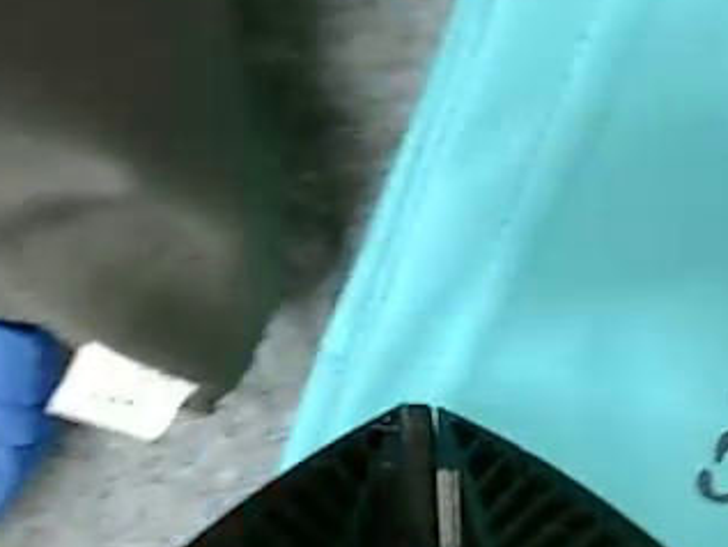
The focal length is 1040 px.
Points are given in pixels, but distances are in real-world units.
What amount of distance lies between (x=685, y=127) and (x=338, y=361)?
6.1 centimetres

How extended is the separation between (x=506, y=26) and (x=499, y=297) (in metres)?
0.037

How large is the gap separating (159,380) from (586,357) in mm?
59

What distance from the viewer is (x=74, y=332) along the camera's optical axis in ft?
0.401

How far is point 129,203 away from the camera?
0.107 m

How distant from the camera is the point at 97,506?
178 mm

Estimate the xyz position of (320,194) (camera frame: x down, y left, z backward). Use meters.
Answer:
(-0.011, 0.006, -0.149)

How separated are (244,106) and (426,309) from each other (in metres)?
0.047

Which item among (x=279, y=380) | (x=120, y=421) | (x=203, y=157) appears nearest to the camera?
(x=203, y=157)

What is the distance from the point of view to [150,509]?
178 millimetres

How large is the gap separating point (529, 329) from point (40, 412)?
0.070 metres

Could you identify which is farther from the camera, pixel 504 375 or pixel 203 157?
pixel 504 375

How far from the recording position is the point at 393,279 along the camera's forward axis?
147 millimetres

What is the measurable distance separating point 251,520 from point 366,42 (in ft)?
0.212

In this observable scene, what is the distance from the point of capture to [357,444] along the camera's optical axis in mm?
122

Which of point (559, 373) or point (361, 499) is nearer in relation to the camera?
point (361, 499)

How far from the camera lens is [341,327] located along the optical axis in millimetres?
154

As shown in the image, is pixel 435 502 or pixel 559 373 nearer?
pixel 435 502

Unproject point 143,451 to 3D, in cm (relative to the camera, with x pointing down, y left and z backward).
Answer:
(2.9, 3.5, -17.3)

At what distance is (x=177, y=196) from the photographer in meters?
0.107

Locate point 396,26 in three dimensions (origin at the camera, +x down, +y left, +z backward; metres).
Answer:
(-0.033, -0.004, -0.137)

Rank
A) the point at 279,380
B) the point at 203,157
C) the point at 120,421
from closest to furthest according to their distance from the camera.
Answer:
the point at 203,157
the point at 120,421
the point at 279,380

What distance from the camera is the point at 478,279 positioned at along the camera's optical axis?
0.144 meters
